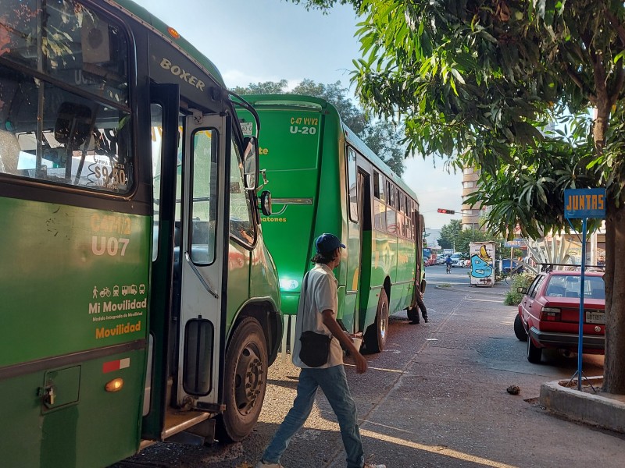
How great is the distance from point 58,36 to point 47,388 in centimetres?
177

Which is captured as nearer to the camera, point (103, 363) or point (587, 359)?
point (103, 363)

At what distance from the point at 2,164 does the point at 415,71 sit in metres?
5.06

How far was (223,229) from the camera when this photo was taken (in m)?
4.34

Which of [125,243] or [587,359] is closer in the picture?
[125,243]

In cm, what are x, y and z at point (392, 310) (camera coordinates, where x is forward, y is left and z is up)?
(1152, -161, -155)

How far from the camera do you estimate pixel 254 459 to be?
4586mm

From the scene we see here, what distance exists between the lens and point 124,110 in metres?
3.38

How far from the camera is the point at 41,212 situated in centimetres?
275

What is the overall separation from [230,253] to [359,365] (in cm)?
141

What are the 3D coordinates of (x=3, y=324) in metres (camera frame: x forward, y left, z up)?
(2.54, 1.37, -0.40)

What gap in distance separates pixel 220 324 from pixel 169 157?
1283 mm

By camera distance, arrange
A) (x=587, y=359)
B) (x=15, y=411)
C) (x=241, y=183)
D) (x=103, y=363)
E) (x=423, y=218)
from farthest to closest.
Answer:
(x=423, y=218) > (x=587, y=359) > (x=241, y=183) > (x=103, y=363) > (x=15, y=411)

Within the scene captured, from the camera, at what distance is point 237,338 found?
15.6ft

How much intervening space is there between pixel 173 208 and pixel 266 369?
216cm

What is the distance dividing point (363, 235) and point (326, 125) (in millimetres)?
2148

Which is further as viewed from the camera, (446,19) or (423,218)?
(423,218)

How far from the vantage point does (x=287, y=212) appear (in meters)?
7.66

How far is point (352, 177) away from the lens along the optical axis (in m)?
8.23

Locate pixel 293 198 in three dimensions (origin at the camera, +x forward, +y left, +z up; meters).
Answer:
(7.65, 0.26, 0.48)

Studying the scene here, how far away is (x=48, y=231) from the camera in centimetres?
279

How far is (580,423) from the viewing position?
6.02 meters

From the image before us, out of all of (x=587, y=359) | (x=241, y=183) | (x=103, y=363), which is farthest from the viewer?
(x=587, y=359)
